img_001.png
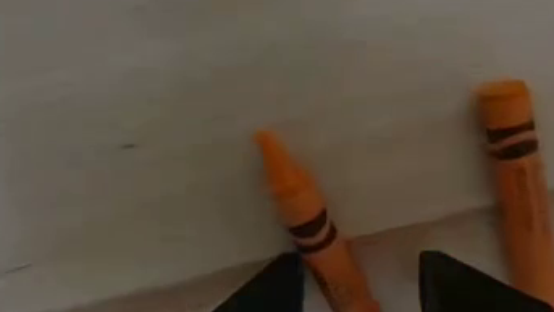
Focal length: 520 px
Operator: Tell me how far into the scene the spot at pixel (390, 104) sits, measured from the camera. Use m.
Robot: 0.098
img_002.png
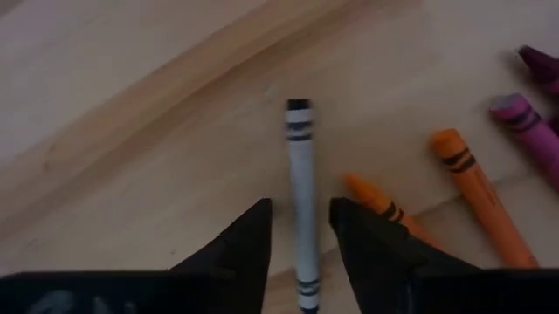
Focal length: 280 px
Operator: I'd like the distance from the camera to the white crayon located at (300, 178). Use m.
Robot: 0.099
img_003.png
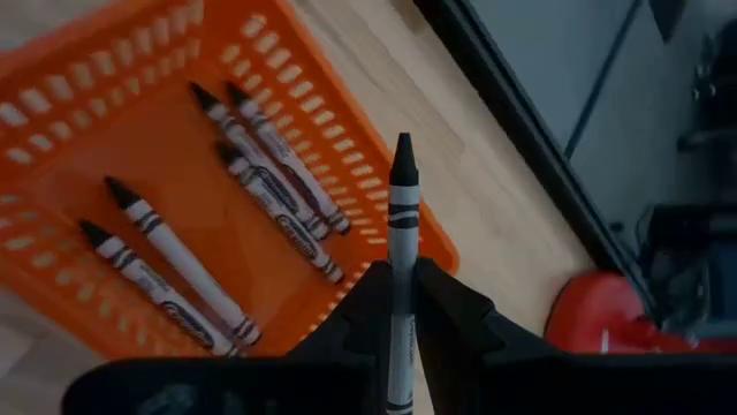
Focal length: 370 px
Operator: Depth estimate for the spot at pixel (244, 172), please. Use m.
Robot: 0.165
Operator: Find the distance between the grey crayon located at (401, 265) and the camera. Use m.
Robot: 0.098
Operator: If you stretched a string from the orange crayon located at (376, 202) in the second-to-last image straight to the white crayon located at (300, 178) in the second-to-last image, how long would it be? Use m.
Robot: 0.027
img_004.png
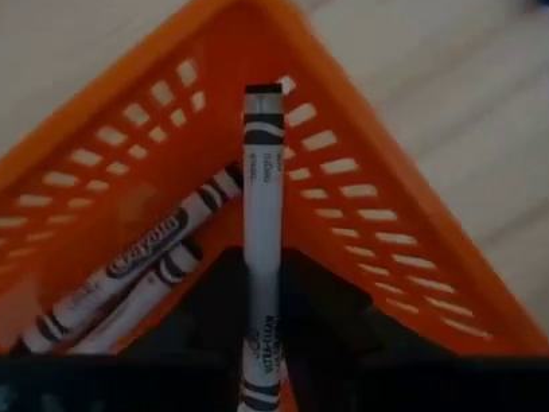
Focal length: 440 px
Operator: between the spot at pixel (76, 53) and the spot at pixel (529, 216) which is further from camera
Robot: spot at pixel (529, 216)
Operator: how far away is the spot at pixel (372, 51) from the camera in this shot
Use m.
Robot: 0.135
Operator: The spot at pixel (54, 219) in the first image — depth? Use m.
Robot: 0.102
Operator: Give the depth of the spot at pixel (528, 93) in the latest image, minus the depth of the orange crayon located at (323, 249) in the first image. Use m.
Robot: 0.044
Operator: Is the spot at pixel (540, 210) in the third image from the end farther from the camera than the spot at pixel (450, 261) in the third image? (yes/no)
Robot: No
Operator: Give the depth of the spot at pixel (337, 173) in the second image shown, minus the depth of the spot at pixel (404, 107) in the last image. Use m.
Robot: -0.039
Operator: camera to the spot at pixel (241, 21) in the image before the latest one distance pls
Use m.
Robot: 0.138
